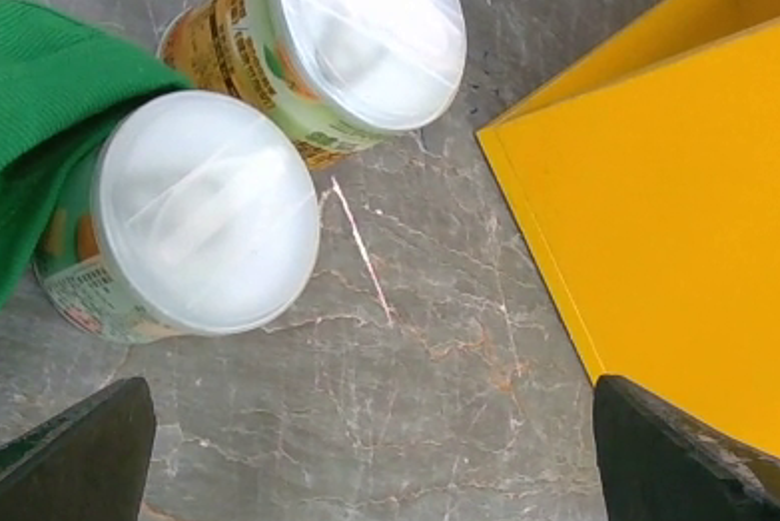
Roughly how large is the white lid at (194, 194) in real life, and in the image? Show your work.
Physical size ~ 6.7 cm
Endpoints: (131, 114), (284, 308)
Size in pixels = sqrt((284 - 131)**2 + (308 - 114)**2) = 247 px
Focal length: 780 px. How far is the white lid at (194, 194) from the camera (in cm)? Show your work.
Depth = focal length * physical size / size in pixels = 780 * 6.7 / 247 = 21.2 cm
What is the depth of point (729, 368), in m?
0.37
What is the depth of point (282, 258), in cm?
22.5
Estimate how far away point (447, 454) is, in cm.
35.5
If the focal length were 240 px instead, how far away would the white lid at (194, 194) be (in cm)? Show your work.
Depth = focal length * physical size / size in pixels = 240 * 6.7 / 247 = 6.5 cm
